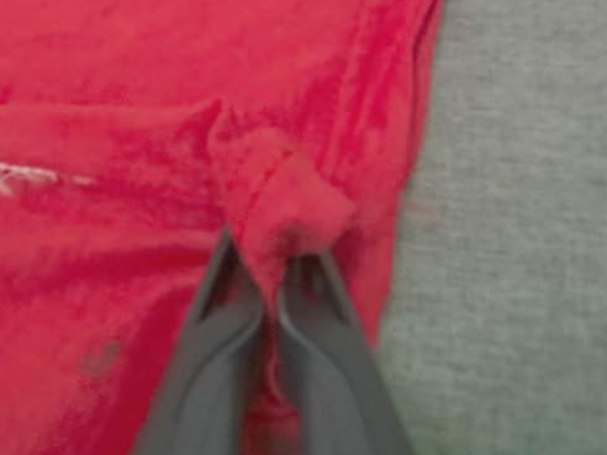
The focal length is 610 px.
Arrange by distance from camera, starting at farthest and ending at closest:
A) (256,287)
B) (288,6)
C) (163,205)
(288,6) → (163,205) → (256,287)

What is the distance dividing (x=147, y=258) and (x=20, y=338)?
0.02 metres

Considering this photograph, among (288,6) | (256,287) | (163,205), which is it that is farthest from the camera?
(288,6)

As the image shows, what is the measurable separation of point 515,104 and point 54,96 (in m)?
0.09

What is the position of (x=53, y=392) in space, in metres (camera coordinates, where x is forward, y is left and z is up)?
(0.093, 0.039, -0.026)

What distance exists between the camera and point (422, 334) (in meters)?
0.10

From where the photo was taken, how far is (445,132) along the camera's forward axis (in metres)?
0.12

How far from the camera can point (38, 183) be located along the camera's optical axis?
11.0 centimetres

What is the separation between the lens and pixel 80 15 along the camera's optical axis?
0.13m

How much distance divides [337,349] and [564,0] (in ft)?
0.33

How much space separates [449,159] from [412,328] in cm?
3.3

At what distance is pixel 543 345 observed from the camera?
0.322 feet

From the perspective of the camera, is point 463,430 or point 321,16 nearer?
point 463,430

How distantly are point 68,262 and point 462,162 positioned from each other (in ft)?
0.24

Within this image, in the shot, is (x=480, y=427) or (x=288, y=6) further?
(x=288, y=6)

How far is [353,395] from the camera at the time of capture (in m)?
0.07

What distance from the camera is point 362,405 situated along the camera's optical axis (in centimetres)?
6.7

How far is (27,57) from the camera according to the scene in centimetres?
12.6

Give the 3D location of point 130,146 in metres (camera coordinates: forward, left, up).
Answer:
(0.108, 0.032, 0.015)

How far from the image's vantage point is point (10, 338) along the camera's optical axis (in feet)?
0.32

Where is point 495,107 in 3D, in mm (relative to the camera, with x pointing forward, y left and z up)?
(118, -37, 23)

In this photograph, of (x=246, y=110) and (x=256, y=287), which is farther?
(x=246, y=110)
